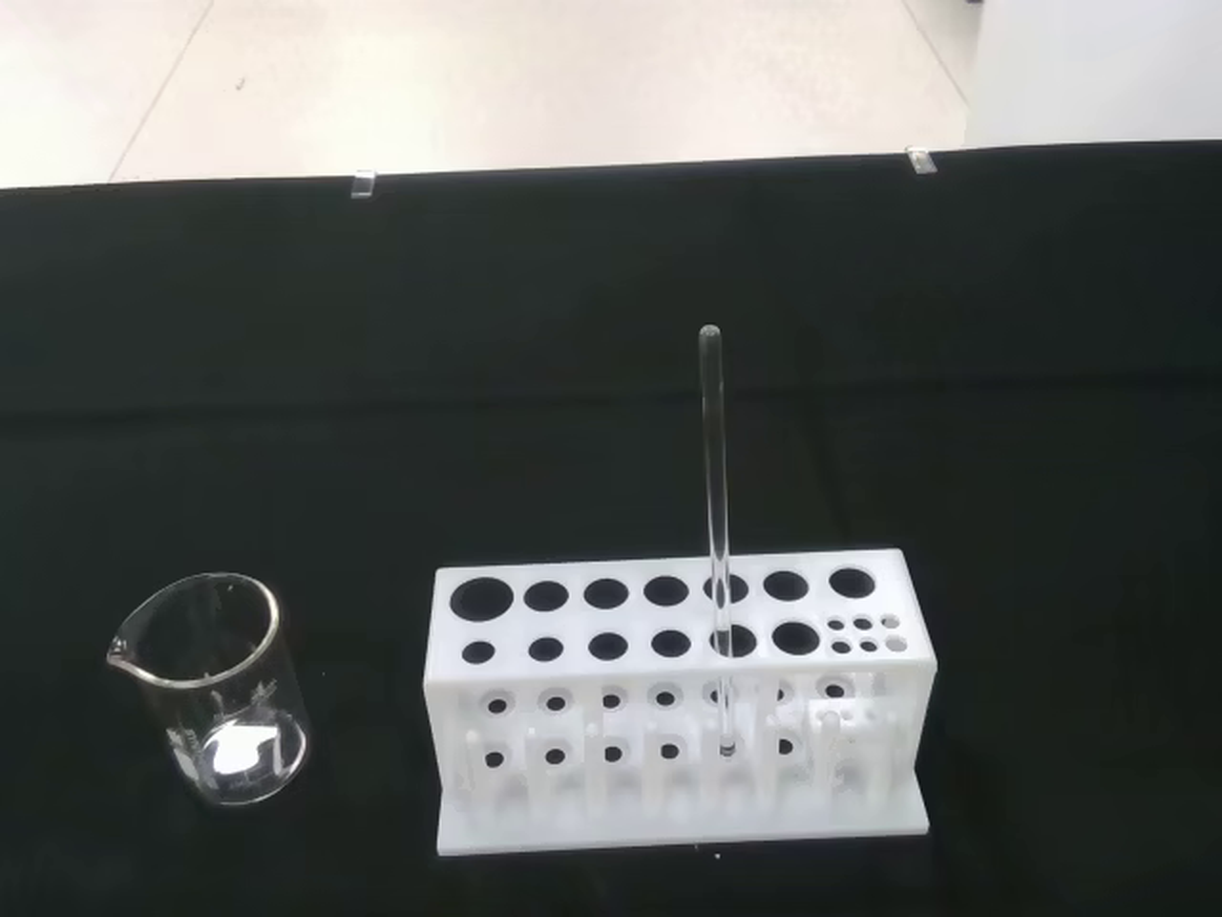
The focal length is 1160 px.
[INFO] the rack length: 0.226 m.
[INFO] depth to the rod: 0.476 m.
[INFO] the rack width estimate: 0.132 m.
